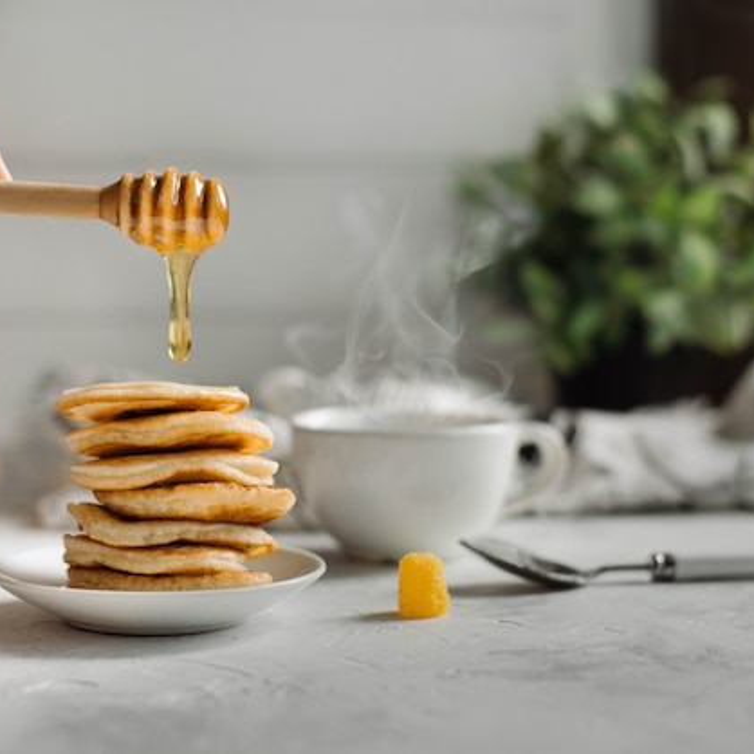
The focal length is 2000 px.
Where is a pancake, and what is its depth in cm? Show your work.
Pixel: (168, 531)
Endpoints: (69, 513), (275, 543)
Apparent span = sqrt((275 - 69)^2 + (543 - 513)^2) = 208 px
Actual span: about 7.7 cm
Distance from the camera = focal length * actual span / apparent span = 2000 * 7.7 / 208 = 74.0 cm
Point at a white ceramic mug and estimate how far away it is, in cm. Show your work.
Pixel: (415, 475)
Endpoints: (300, 478), (567, 468)
Apparent span = sqrt((567 - 300)^2 + (478 - 468)^2) = 267 px
Actual span: about 11.7 cm
Distance from the camera = focal length * actual span / apparent span = 2000 * 11.7 / 267 = 87.6 cm
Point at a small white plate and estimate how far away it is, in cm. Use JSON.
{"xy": [150, 605], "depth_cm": 71.4}
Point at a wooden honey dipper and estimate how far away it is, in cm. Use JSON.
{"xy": [118, 204], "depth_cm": 77.2}
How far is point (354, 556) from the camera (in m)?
0.910
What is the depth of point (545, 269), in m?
1.312
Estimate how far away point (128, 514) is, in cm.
74.5
